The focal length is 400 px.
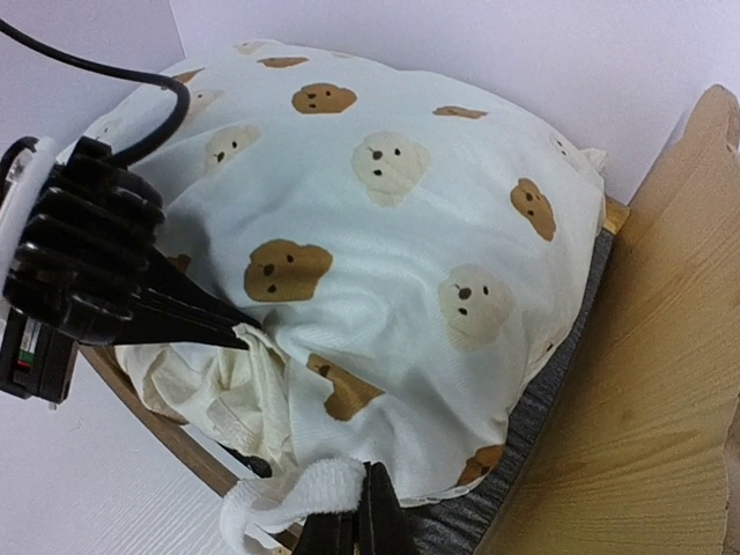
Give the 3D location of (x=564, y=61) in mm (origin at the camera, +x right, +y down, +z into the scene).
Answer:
(167, -178, 265)

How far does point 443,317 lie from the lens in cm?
16.4

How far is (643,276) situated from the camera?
0.691 ft

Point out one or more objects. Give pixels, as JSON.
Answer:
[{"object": "tie string", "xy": [283, 491]}]

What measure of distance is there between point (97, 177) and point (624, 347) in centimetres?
24.5

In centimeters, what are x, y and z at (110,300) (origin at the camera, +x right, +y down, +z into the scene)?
(-4.7, 0.4, 6.5)

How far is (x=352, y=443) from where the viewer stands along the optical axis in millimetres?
146

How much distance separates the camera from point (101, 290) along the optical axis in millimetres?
63

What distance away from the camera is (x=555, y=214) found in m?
0.204

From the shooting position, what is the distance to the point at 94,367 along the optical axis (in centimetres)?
23.9

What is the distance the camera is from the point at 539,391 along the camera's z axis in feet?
0.832

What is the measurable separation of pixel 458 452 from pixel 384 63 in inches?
15.11

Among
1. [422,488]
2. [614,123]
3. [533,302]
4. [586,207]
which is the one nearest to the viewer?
[422,488]

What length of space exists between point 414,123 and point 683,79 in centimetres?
22.2

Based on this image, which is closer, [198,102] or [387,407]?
[387,407]

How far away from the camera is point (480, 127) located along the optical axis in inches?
8.25

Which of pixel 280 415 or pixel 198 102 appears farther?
pixel 198 102

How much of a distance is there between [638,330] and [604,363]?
1.38 inches
